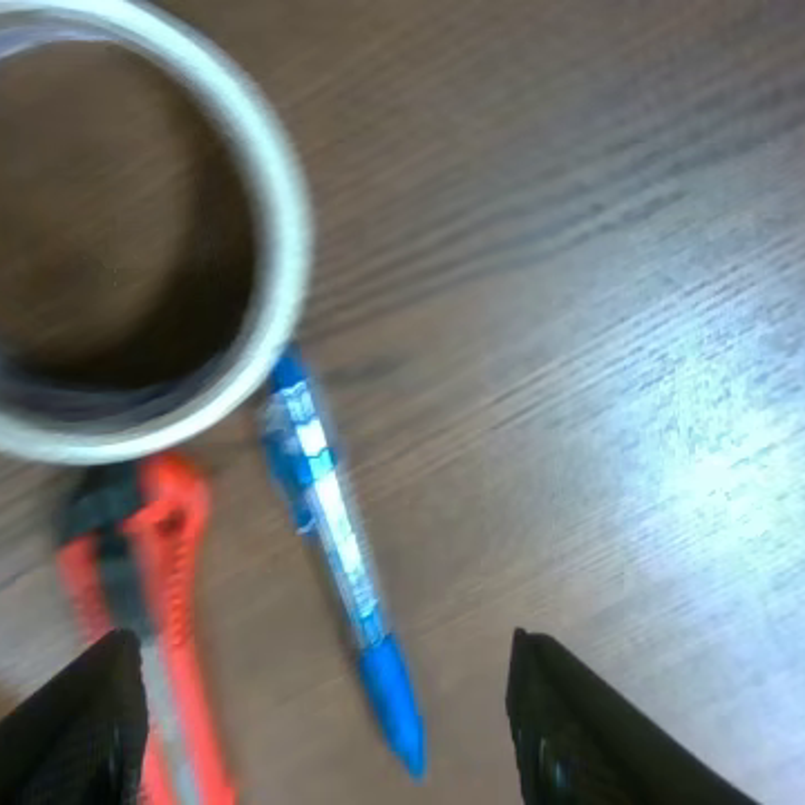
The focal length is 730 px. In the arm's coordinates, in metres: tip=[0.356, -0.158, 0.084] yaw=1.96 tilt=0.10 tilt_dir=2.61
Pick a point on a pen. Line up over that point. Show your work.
Pen: at (300, 448)
Going straight down, the gripper lands at: (304, 415)
Error right in the image: about -0.001 m
Error up in the image: about -0.008 m
Image right, in the arm's axes = (cos(yaw), sin(yaw)) = (cos(1.96), sin(1.96)) = (-0.379, 0.925)
Image up, in the arm's axes = (-sin(yaw), cos(yaw)) = (-0.925, -0.379)
Move = error right * image right + error up * image up = -0.001 * (-0.379, 0.925) + (-0.008) * (-0.925, -0.379) = (0.008, 0.002) m
New position = tip + move = (0.356, -0.158) + (0.008, 0.002) = (0.364, -0.156) m
Distance to move = sqrt(0.008^2 + 0.002^2) = 0.008 m
Already lined up (within 0.02 m)? 0.008 < 0.02, so yes
